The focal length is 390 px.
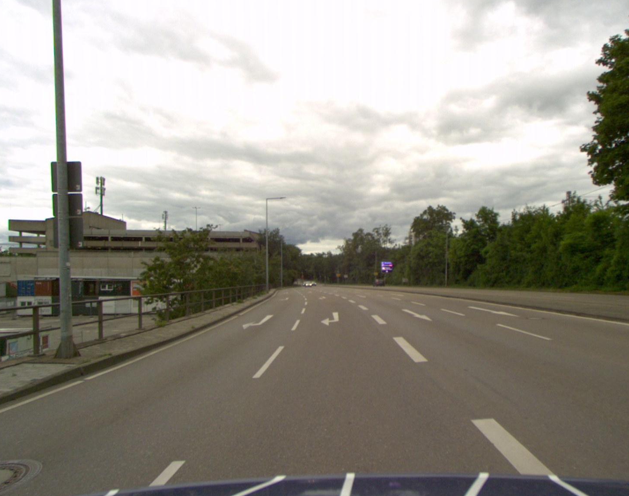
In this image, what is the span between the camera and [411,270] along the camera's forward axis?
220 feet

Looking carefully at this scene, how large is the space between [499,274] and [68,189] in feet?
128

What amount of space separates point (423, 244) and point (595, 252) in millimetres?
32409

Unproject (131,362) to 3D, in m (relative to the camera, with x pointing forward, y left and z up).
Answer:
(9.07, 4.02, -2.58)

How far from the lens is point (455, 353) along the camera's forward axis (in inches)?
341

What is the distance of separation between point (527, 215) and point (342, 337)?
3158 centimetres

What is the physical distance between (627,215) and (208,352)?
25.9m

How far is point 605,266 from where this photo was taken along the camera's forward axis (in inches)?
987

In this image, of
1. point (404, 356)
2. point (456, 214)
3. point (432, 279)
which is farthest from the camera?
point (456, 214)

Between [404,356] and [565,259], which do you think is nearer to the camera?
[404,356]

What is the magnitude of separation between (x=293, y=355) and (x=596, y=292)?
25995 millimetres

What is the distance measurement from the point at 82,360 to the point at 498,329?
11339mm

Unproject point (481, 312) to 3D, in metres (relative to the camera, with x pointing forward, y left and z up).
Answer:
(17.20, -7.70, -2.97)

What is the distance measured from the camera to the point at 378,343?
34.4 ft

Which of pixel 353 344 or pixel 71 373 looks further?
pixel 353 344

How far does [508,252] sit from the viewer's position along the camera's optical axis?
37.9 metres

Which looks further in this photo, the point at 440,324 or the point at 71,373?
the point at 440,324

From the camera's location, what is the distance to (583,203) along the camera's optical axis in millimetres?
33962

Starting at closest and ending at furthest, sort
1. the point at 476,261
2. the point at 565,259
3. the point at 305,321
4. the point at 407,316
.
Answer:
the point at 305,321 < the point at 407,316 < the point at 565,259 < the point at 476,261

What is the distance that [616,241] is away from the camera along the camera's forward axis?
87.1ft

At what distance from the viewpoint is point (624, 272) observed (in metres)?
23.4

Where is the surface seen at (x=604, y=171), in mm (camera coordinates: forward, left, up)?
(19898, -15424, 4058)

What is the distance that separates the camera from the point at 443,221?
62859mm
